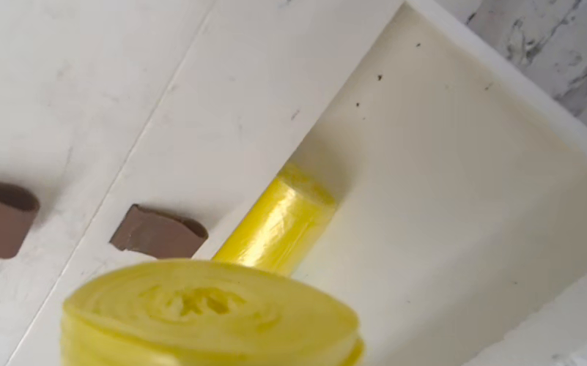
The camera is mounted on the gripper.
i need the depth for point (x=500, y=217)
The depth is 25.0 cm.
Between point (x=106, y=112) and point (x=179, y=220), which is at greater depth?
Point (x=179, y=220) is the farther one.
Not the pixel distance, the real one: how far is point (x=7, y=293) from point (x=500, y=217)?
About 21.5 cm apart.
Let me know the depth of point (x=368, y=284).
Depth: 27.5 cm.
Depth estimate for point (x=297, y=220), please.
Point (x=297, y=220) sits about 25.3 cm away.
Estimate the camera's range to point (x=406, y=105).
That's 28.2 cm.
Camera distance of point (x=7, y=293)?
The depth is 16.5 cm.
